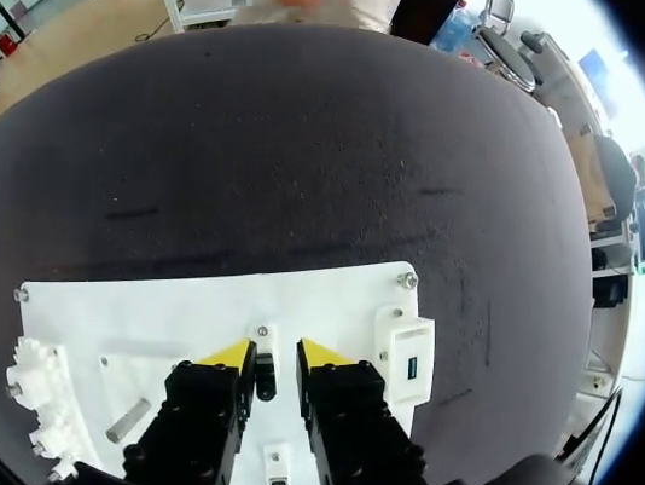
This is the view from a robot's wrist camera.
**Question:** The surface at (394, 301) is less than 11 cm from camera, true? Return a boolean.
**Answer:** False

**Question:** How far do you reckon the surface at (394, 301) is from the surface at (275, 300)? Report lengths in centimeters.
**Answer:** 6.7 cm.

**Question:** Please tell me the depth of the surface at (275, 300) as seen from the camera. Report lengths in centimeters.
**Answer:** 12.9 cm.

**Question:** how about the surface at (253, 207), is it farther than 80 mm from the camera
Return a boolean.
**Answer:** True

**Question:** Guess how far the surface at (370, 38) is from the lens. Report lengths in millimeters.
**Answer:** 185 mm.

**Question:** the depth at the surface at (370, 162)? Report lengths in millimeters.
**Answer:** 160 mm.

